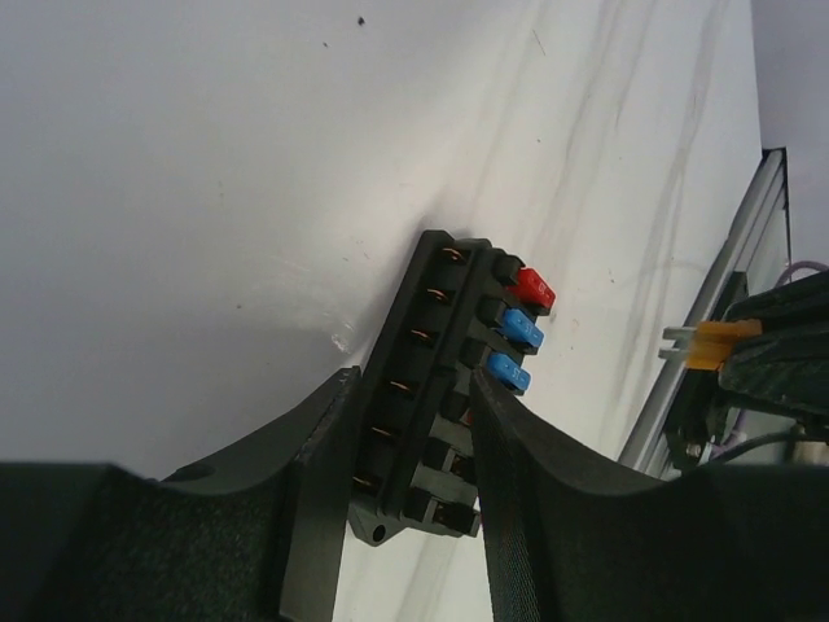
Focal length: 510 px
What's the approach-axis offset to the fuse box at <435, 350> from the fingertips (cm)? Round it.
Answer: 1 cm
